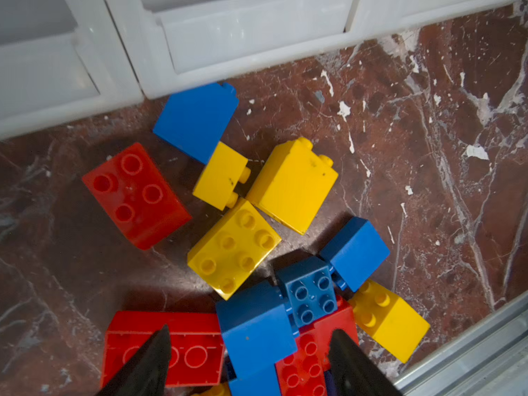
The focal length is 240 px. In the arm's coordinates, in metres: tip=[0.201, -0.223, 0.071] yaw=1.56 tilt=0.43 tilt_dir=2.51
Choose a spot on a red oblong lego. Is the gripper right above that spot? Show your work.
Red oblong lego: pixel (196, 357)
Going straight down, the gripper lands at: (227, 293)
Offset right in the picture ≈ -0.019 m
Offset up in the picture ≈ -0.036 m
Picture right, in the arm's axes = (cos(yaw), sin(yaw)) = (cos(1.56), sin(1.56)) = (0.011, 1.000)
Picture up, in the arm's axes = (-sin(yaw), cos(yaw)) = (-1.000, 0.011)
Move = offset right × picture right + offset up × picture up = -0.019 × (0.011, 1.000) + (-0.036) × (-1.000, 0.011) = (0.036, -0.019) m
Goal = tip + move = (0.201, -0.223) + (0.036, -0.019) = (0.237, -0.242) m
Length of the move = √(0.036² + (-0.019)²) = 0.041 m
Lined up (within 0.02 m)? 0.041 ≥ 0.02, so no
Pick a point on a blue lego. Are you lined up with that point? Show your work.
Blue lego: pixel (255, 327)
Going straight down, the gripper lands at: (227, 293)
Offset right in the picture ≈ 0.014 m
Offset up in the picture ≈ -0.017 m
Picture right, in the arm's axes = (cos(yaw), sin(yaw)) = (cos(1.56), sin(1.56)) = (0.011, 1.000)
Picture up, in the arm's axes = (-sin(yaw), cos(yaw)) = (-1.000, 0.011)
Move = offset right × picture right + offset up × picture up = 0.014 × (0.011, 1.000) + (-0.017) × (-1.000, 0.011) = (0.017, 0.014) m
Goal = tip + move = (0.201, -0.223) + (0.017, 0.014) = (0.218, -0.209) m
Length of the move = √(0.017² + 0.014²) = 0.022 m
Lined up (within 0.02 m)? 0.022 ≥ 0.02, so no
